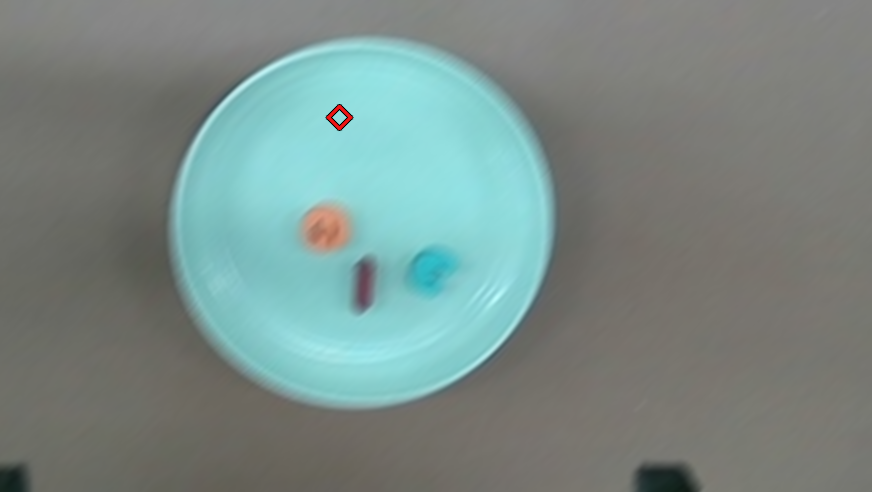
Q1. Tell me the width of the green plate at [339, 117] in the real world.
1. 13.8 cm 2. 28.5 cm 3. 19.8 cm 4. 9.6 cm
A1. 3

